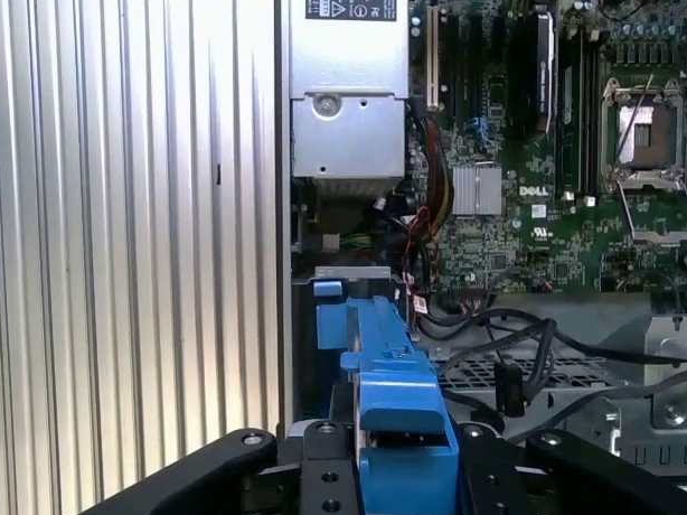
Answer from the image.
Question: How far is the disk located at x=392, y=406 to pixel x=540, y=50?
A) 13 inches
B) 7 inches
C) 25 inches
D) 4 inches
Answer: A

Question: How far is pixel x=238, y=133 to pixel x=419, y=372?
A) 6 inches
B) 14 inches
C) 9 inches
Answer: B

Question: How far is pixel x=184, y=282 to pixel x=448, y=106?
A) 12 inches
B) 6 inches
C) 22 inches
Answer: A

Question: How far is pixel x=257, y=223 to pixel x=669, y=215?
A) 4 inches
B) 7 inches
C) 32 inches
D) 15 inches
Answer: D

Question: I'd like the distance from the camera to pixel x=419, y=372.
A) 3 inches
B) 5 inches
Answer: B

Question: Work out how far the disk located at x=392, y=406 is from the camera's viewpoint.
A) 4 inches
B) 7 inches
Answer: A

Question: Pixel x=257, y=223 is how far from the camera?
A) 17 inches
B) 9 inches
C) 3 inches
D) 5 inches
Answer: A

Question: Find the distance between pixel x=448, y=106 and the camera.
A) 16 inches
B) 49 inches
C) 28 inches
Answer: A

